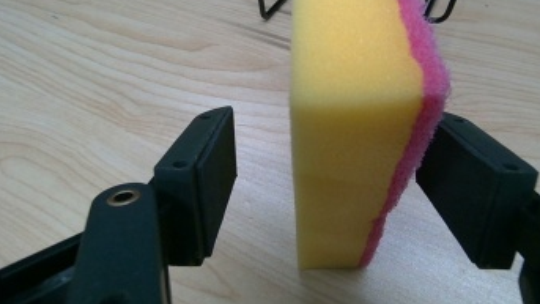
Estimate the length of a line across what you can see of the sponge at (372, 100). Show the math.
Real size ≈ 2.8 cm
Opposite edges: (290, 100), (444, 100)
Size in pixels = 444 - 290 = 154 px
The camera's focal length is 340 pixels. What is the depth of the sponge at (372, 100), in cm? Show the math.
Distance from the camera = focal length × real size / size in pixels = 340 × 2.8 / 154 = 6.2 cm
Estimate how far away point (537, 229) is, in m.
0.067
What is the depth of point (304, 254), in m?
0.130
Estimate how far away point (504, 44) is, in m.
0.231
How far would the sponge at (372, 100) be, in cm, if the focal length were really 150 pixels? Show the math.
Distance from the camera = focal length × real size / size in pixels = 150 × 2.8 / 154 = 2.7 cm
